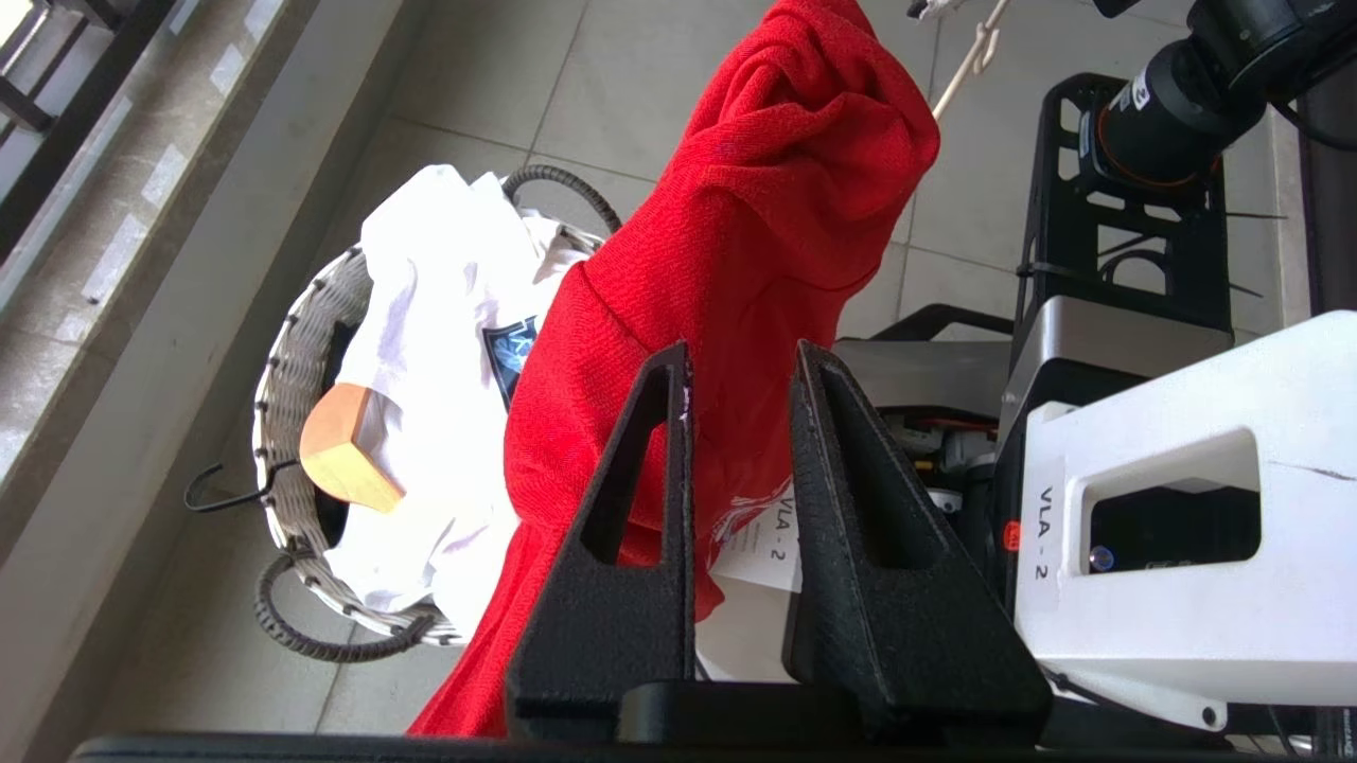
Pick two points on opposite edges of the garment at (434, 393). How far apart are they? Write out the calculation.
Real size ≈ 38.3 cm
Edges: (377, 610), (493, 176)
Size in the image = sqrt((493 - 377)^2 + (610 - 176)^2) = 449 px
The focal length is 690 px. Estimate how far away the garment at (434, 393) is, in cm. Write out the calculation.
Distance from the camera = focal length * real size / size in the image = 690 * 38.3 / 449 = 58.9 cm
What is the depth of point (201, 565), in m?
0.848
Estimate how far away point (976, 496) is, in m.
0.582
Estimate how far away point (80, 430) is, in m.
0.652
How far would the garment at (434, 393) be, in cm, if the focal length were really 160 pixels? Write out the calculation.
Distance from the camera = focal length * real size / size in the image = 160 * 38.3 / 449 = 13.6 cm
